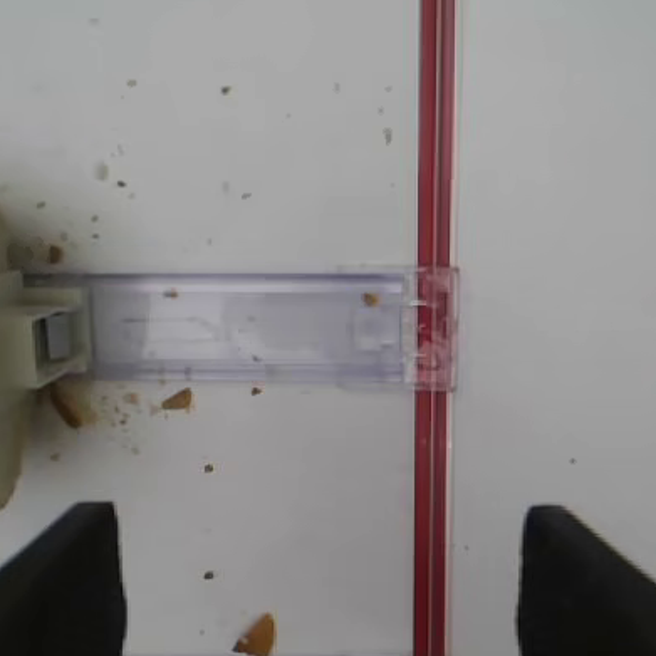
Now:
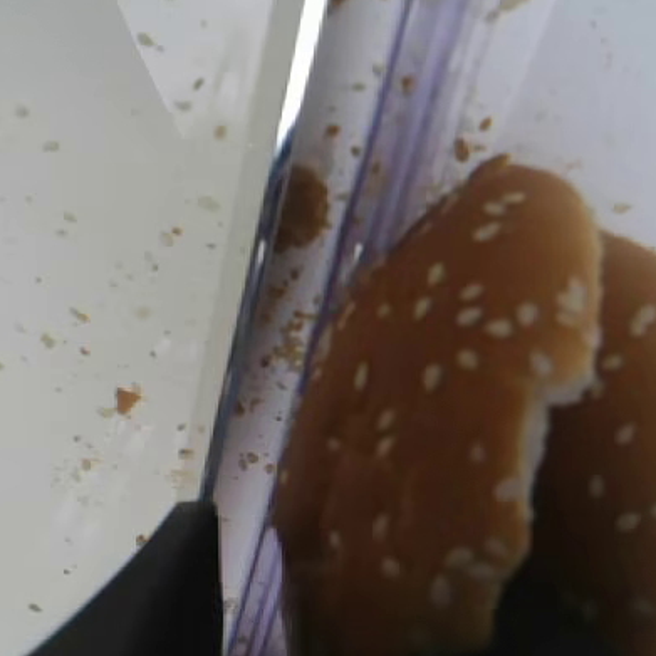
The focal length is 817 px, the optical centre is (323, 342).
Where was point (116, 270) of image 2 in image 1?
out of view
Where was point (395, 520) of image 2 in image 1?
moved
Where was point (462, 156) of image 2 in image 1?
out of view
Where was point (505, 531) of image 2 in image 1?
out of view
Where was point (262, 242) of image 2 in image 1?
out of view
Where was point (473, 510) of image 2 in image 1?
out of view
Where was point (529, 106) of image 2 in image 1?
out of view
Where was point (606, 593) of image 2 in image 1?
out of view
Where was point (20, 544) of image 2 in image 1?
out of view
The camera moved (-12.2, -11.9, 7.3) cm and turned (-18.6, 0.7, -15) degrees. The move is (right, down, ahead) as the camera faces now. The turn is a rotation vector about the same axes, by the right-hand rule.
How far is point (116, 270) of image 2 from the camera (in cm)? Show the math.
Match in image 1: out of view, so can't triangulate
Depth by eye ≈ 17.0 cm
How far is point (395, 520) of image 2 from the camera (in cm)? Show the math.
Match in image 1: it moved, so can't triangulate
Depth by eye ≈ 9.0 cm
